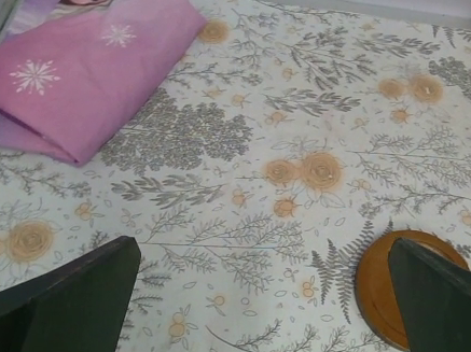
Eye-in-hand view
Need to know how long the pink cloth near (74, 76) is before moving on.
23.3 centimetres.
Find the depth of the pink cloth near (74, 76).
40.0 centimetres.
